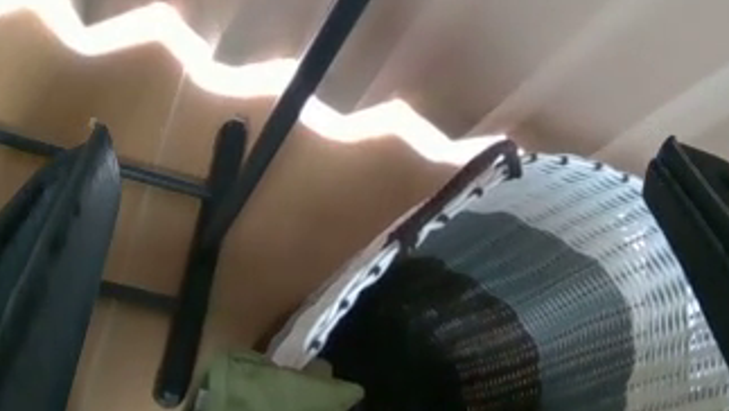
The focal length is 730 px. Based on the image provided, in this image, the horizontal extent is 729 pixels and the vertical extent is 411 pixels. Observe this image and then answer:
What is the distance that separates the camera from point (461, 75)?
1.000 m

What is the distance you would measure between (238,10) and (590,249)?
517 mm

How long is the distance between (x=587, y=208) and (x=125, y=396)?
0.581m

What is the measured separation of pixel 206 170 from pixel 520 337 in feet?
1.551

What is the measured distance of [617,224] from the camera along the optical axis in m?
0.770

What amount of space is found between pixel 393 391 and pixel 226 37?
1.724 ft

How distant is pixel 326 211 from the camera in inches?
40.96

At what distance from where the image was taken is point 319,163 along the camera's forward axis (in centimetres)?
105.2

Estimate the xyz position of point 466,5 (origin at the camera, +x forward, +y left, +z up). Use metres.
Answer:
(0.868, -0.120, 0.237)

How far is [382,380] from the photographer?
976 mm

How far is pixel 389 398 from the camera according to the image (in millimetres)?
974

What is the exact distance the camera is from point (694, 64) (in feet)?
3.074

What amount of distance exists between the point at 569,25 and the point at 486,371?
1.488 feet

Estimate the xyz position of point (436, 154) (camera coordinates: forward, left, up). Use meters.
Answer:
(1.128, -0.111, 0.078)

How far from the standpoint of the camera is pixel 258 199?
3.296 feet

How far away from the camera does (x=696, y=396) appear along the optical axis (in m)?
0.690

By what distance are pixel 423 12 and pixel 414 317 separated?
400mm

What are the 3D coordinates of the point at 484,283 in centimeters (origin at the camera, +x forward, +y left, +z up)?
(92.1, -14.9, -9.7)
